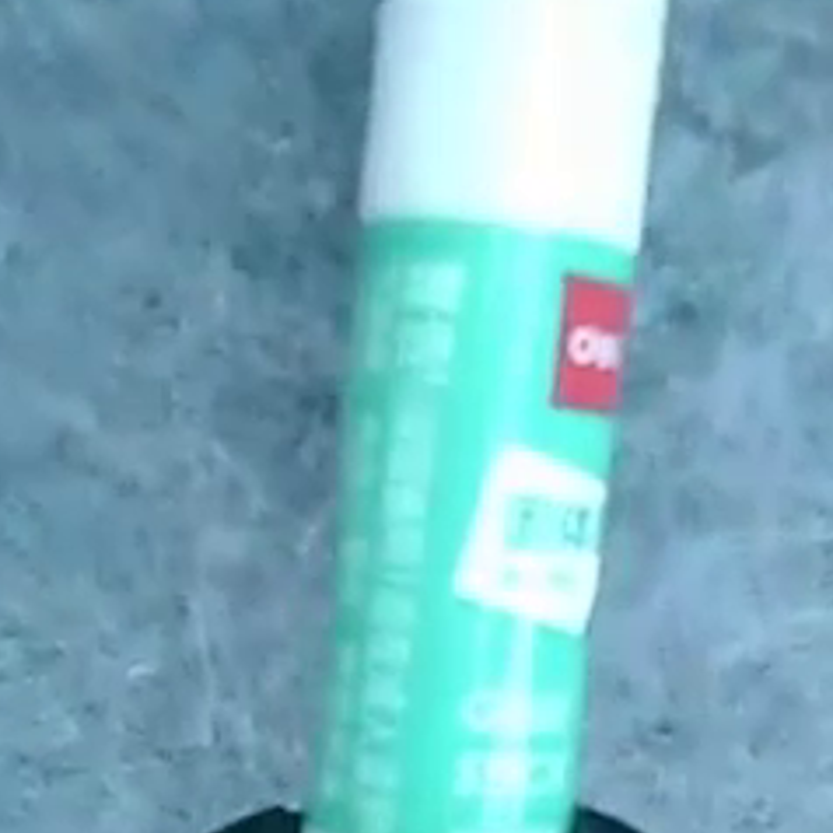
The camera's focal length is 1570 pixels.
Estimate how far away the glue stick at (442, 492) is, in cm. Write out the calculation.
Physical span ≈ 2.0 cm
Edge pixels: (340, 482), (605, 510)
Span in the image = √((605 − 340)² + (510 − 482)²) = 266 px
Distance from the camera = focal length × physical span / span in the image = 1570 × 2.0 / 266 = 11.8 cm
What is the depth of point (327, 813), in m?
0.12
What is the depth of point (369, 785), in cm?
11.7
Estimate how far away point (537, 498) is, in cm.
11.3
